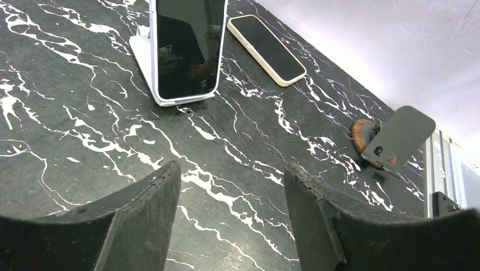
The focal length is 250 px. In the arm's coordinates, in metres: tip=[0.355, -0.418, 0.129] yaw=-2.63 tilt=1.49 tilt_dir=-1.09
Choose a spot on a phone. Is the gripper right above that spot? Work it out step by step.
Phone: pixel (186, 48)
Going straight down, the gripper lands at: (185, 216)
Gap right in the image ≈ -0.036 m
Gap up in the image ≈ 0.140 m
Image right, in the arm's axes = (cos(yaw), sin(yaw)) = (cos(-2.63), sin(-2.63)) = (-0.872, -0.490)
Image up, in the arm's axes = (-sin(yaw), cos(yaw)) = (0.490, -0.872)
Move = gap right × image right + gap up × image up = -0.036 × (-0.872, -0.490) + 0.140 × (0.490, -0.872) = (0.100, -0.104) m
Target = tip + move = (0.355, -0.418) + (0.100, -0.104) = (0.455, -0.522) m
Length of the move = √(0.100² + (-0.104)²) = 0.144 m
Lined up (within 0.02 m)? 0.144 ≥ 0.02, so no
